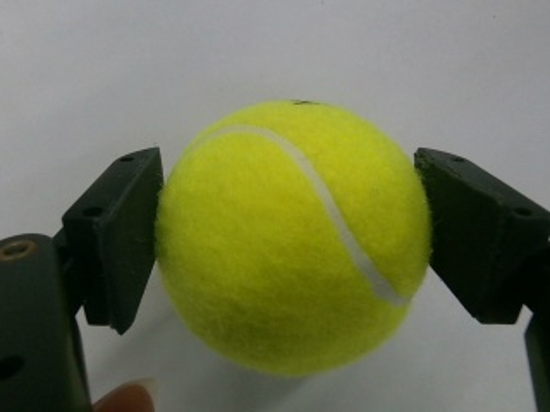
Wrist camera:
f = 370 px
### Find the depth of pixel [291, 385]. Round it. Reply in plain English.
It's 5 inches away.

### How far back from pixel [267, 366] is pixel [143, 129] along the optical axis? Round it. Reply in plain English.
Estimated 2 inches.

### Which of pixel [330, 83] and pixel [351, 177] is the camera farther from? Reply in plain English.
pixel [330, 83]

